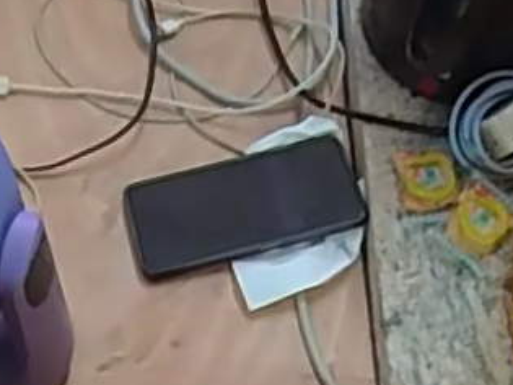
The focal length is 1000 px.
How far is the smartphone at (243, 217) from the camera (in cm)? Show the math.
Opposite edges: (128, 238), (357, 179)
True span across the view ~ 16.5 cm
Span in the image = sqrt((357 - 128)**2 + (238 - 179)**2) = 236 px
Depth = focal length * true span / span in the image = 1000 * 16.5 / 236 = 69.9 cm
